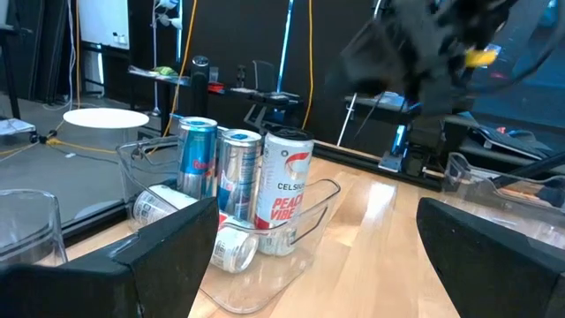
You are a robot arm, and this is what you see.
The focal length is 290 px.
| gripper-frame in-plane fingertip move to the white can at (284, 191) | 0.4 in to the left; 3.5 in down |
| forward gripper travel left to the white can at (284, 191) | 7.9 in |
